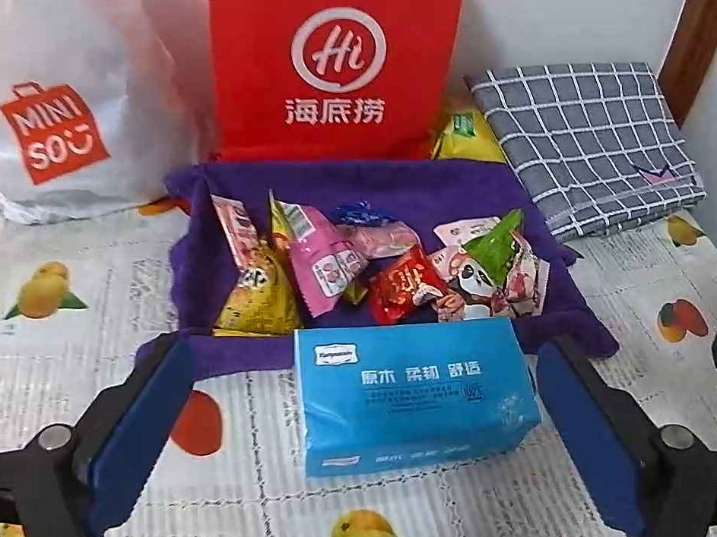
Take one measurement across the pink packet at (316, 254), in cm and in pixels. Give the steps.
Physical span ≈ 5.0 cm
Endpoints: (291, 262), (353, 245)
Span in pixels = √((353 - 291)² + (262 - 245)²) = 64 px
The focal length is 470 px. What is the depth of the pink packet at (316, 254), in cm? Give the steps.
Depth = focal length × physical span / span in pixels = 470 × 5.0 / 64 = 36.7 cm
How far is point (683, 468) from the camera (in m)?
0.059
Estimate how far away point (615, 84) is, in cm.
58.0
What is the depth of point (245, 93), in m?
0.413
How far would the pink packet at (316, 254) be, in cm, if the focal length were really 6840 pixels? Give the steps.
Depth = focal length × physical span / span in pixels = 6840 × 5.0 / 64 = 534.4 cm
